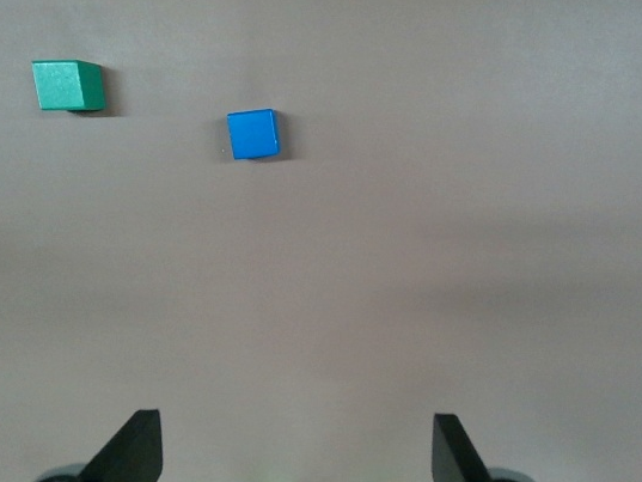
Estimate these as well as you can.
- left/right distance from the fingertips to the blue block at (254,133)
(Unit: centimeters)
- 7.2 cm left
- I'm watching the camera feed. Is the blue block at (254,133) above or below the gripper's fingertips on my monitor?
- Above
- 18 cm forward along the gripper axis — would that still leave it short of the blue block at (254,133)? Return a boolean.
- True
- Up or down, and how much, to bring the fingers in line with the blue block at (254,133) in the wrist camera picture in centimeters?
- 15.2 cm up
